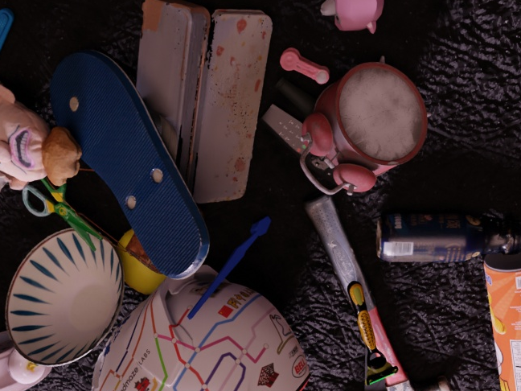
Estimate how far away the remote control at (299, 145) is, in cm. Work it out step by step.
Edges: (269, 106), (333, 188)
Actual size across the view ≈ 11.9 cm
Size in pixels = √((333 - 269)² + (188 - 106)²) = 104 px
Focal length ≈ 740 px
Depth = focal length · actual size / size in pixels = 740 · 11.9 / 104 = 84.7 cm
